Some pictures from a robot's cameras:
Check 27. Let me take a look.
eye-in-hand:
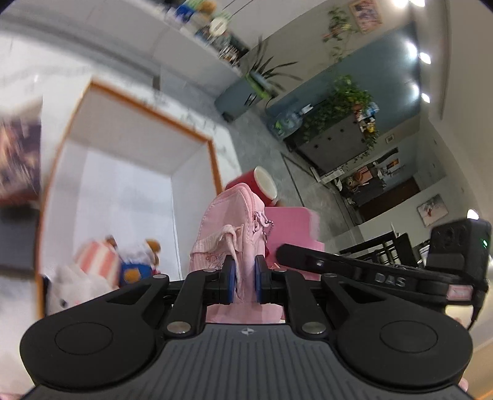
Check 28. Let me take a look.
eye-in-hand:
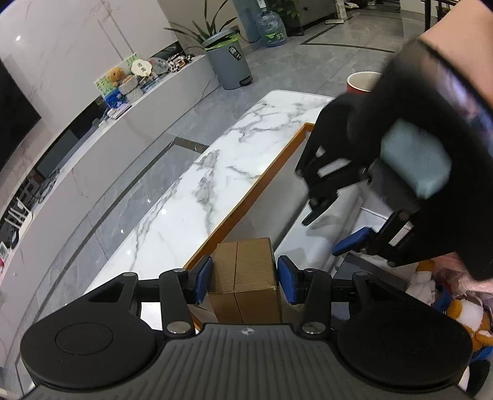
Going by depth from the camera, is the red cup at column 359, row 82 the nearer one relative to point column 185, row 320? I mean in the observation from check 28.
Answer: no
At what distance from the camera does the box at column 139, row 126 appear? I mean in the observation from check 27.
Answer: 270 mm
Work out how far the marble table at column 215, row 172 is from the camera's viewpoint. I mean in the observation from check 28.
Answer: 372 mm
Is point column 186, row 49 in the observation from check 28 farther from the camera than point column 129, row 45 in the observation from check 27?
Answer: yes
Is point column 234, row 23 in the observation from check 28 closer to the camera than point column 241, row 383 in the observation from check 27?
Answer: no
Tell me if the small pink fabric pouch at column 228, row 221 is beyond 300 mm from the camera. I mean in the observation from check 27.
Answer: no
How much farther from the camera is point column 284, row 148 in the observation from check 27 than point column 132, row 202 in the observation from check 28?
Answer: 1337 mm
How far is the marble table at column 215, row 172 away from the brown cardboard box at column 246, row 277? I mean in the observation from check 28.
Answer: 268 mm
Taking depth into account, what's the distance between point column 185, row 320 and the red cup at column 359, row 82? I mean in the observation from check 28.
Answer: 345 mm
